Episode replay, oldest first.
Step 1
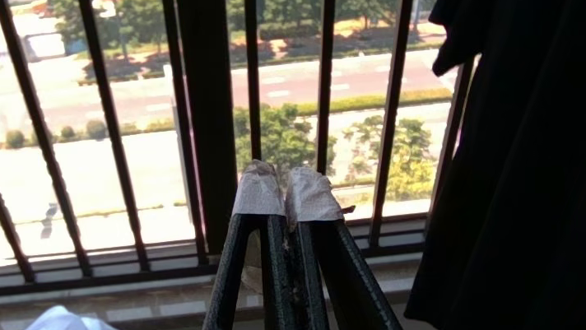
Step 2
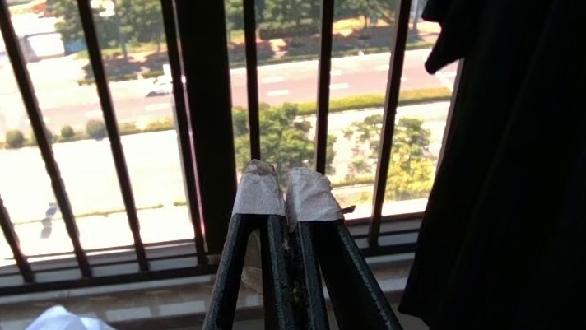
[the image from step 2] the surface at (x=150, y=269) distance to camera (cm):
111.8
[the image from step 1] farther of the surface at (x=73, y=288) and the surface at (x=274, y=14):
surface at (x=73, y=288)
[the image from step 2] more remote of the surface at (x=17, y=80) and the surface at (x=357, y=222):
surface at (x=357, y=222)
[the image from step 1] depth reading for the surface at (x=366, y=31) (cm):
92.8
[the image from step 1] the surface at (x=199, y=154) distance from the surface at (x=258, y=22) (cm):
27.0
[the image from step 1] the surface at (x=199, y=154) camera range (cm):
100.2
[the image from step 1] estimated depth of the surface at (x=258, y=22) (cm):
88.0
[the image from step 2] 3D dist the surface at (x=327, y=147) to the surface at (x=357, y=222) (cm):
21.4
